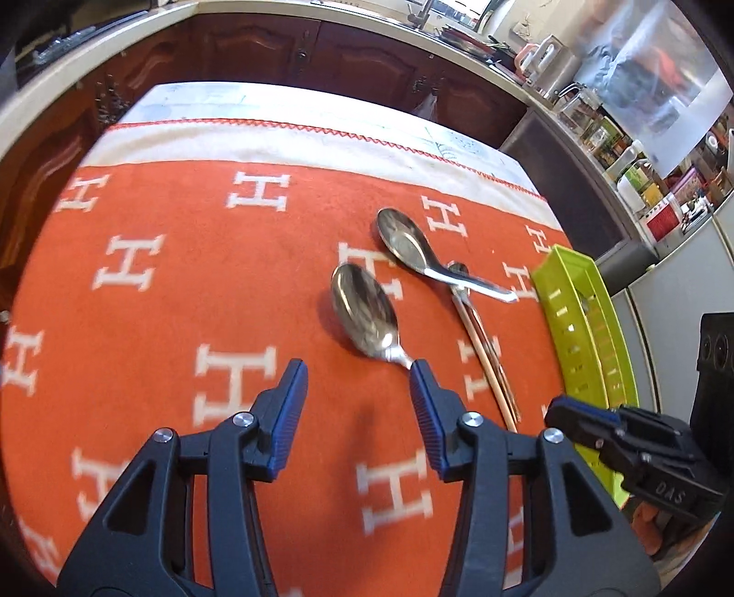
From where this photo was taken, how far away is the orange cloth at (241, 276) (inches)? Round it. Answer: 7
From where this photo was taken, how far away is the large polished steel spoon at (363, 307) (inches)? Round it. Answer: 7
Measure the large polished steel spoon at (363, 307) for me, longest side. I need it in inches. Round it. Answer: 3
